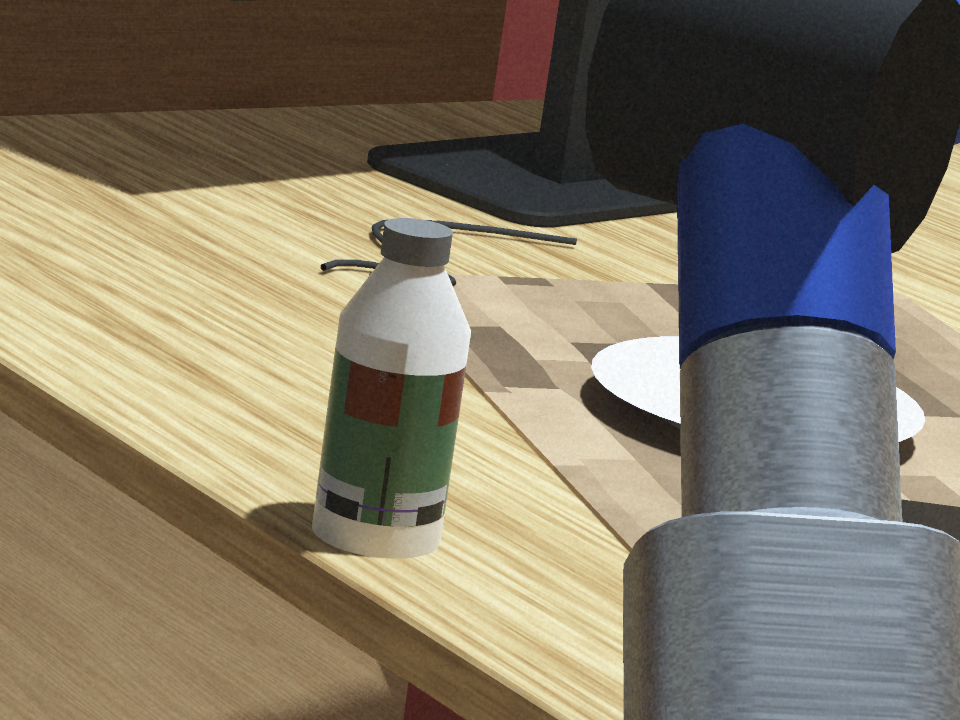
Depth reading at pixel (618, 102)?
0.69 meters

Quick sanity check: the monitor at (524, 164) more than 1 meter out from the camera? Yes or no?
yes

Tell me how far into the scene pixel (809, 155) sits, measured from the camera.
0.67 meters

